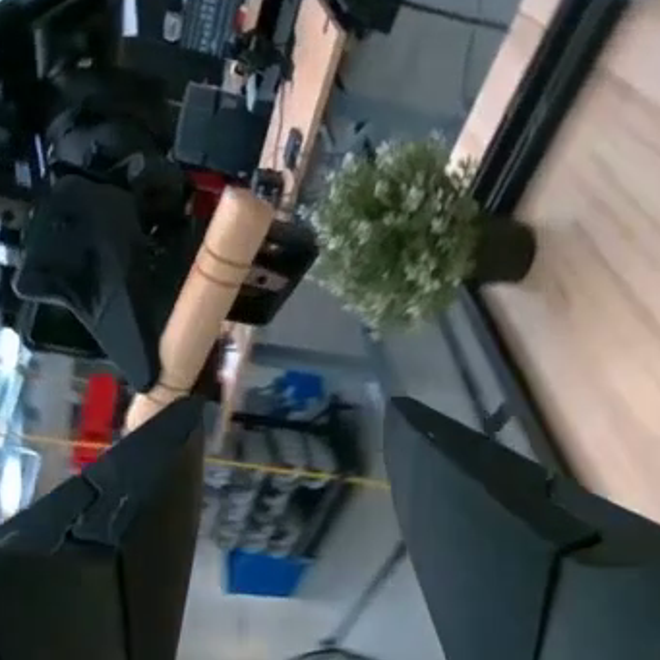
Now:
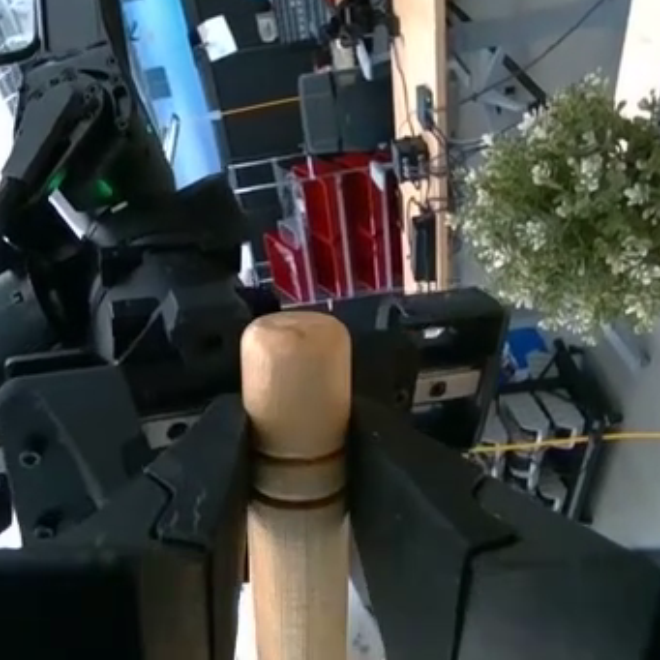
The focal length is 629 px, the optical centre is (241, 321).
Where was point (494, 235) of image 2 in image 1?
[333, 226]
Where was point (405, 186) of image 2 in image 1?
hidden
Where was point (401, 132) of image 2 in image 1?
[265, 164]
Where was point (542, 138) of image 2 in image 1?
[390, 164]
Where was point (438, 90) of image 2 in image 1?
[308, 137]
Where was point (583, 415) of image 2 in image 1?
[336, 460]
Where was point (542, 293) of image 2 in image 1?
[353, 288]
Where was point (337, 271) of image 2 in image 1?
hidden
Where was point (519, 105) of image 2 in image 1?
hidden
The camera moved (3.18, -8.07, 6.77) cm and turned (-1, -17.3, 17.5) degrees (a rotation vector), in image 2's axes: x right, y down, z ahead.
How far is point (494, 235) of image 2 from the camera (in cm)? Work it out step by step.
Same point in image 1: (333, 226)
Lens distortion: small
Without the rotation = (333, 226) rotated by (1, 17.3, -17.5) degrees = (501, 150)
Shift in y = 150 − 235 = -85 px
Pixels from centre = 150 − 321 = -171 px
Depth = (focal length × move down − pixels from centre × move ahead) / shift = (629 × (-8.07) − (-171) × 6.77) / (-85) = (-5076.03 − (-1157.67)) / (-85) = -3918.36 / (-85) = 46.1 cm
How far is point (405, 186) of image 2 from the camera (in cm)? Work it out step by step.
Same point in image 1: hidden, so can't triangulate
Depth ≈ 225.8 cm
